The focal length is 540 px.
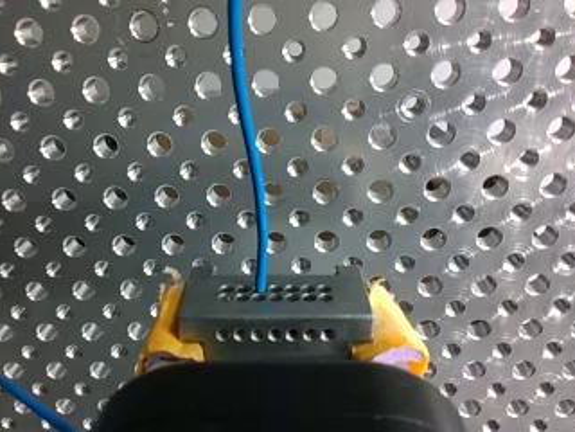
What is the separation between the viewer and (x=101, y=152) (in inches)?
7.88

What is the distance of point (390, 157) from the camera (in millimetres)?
197

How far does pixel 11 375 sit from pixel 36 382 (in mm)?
12

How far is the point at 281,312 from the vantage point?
0.111 m

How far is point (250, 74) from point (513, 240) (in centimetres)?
11.5

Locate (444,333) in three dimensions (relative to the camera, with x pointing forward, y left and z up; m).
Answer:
(0.224, -0.064, -0.048)

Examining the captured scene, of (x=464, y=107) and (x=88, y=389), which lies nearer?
(x=464, y=107)

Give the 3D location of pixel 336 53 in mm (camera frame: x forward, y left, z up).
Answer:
(184, -16, 54)

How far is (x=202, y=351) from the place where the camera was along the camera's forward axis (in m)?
0.113

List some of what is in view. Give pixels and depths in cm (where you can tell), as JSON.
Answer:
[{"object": "blue cable", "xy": [252, 135]}, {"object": "grey connector", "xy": [274, 312], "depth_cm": 11.1}]

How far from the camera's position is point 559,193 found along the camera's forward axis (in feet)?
0.658

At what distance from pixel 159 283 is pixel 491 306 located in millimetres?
134

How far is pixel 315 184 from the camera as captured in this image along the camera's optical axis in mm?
201

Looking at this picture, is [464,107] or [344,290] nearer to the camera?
[344,290]

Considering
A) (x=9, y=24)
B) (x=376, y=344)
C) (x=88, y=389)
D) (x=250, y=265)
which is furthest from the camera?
(x=88, y=389)

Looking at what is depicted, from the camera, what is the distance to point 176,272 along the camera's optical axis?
215 millimetres

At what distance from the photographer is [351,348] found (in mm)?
112
